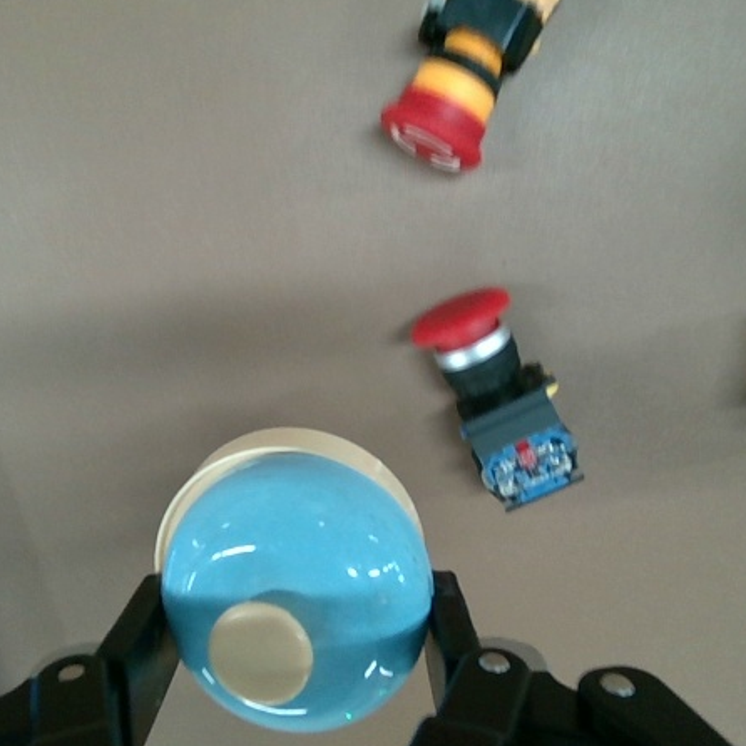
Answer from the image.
the blue bell near column 295, row 577 is the destination; in depth from the camera, the red-and-orange button near column 472, row 61 goes closer
The way the blue bell near column 295, row 577 must go, vertically in the frame, to land at the red-and-orange button near column 472, row 61 is up.
Horizontal move in the image needed to bring the red push button near column 495, row 398 to the blue bell near column 295, row 577: left.
Moving the red-and-orange button near column 472, row 61 over to the blue bell near column 295, row 577 requires a horizontal shift in the frame to the left.
Pushing the blue bell near column 295, row 577 to the red push button near column 495, row 398 moves it, in depth from the camera, farther
